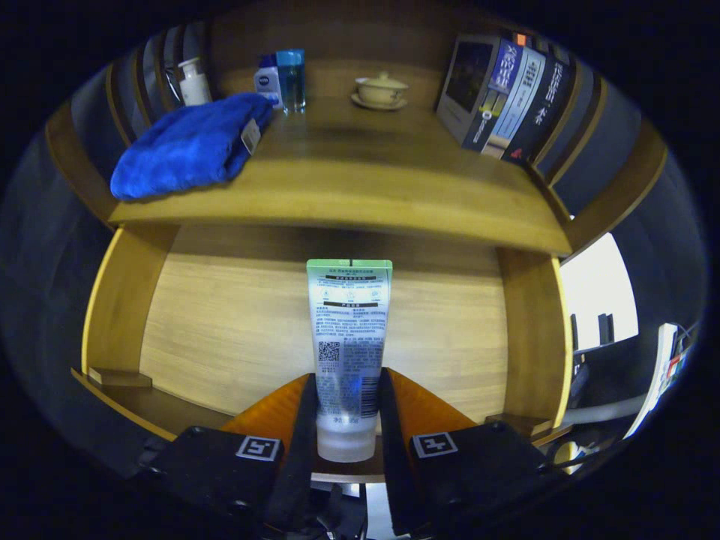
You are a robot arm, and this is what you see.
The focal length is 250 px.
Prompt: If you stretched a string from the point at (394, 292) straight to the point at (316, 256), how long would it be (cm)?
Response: That's roughly 11.5 cm.

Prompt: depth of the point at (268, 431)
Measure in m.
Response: It's about 0.067 m away.

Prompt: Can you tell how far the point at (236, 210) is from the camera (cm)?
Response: It's roughly 19.3 cm from the lens.

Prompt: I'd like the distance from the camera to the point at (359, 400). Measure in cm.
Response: Close to 11.4 cm.

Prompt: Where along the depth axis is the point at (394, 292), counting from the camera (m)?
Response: Maybe 0.307 m.

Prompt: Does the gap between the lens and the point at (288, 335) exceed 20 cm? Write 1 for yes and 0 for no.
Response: 1

